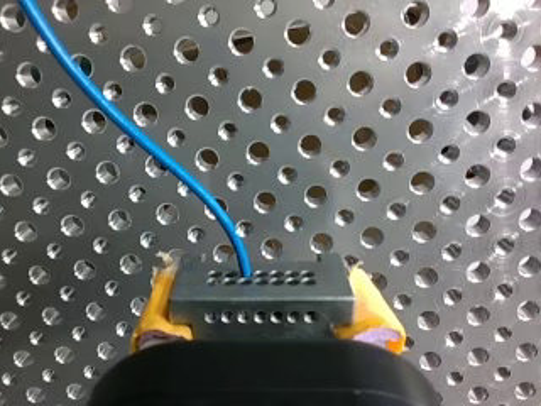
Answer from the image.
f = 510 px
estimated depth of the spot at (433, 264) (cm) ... 20.9
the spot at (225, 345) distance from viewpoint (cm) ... 7.9
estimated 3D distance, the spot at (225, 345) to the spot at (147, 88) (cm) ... 13.4
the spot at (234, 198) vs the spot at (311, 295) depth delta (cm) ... 9.1
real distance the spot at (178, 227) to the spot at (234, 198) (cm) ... 2.6
